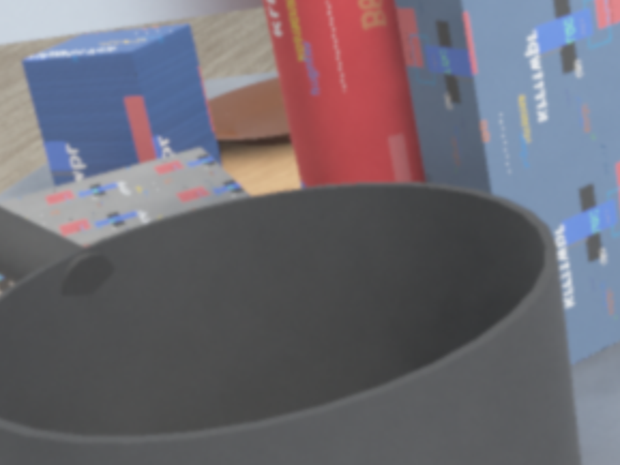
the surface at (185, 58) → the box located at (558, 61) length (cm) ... 36.8
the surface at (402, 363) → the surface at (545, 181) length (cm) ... 8.4
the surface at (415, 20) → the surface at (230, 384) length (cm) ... 14.2
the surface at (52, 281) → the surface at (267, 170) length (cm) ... 40.1
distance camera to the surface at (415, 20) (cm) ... 47.6
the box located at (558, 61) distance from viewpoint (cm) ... 47.7
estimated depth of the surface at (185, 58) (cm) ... 80.5
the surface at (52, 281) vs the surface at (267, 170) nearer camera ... surface at (52, 281)
